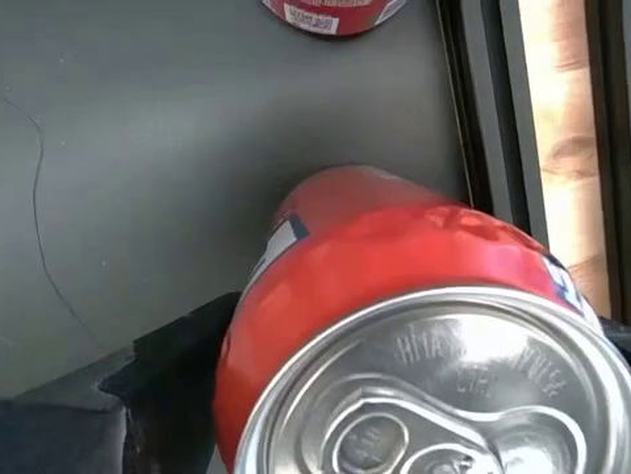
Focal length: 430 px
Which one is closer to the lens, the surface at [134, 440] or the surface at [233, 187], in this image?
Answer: The surface at [134, 440]
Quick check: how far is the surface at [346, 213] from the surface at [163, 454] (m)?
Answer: Approximately 0.050 m
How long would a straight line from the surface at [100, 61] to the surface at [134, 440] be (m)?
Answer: Approximately 0.144 m
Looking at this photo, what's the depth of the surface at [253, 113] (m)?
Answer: Approximately 0.164 m
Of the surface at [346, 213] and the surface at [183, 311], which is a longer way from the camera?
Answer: The surface at [183, 311]
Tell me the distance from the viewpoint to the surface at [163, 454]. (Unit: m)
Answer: Approximately 0.070 m
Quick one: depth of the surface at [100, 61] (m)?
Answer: Approximately 0.159 m
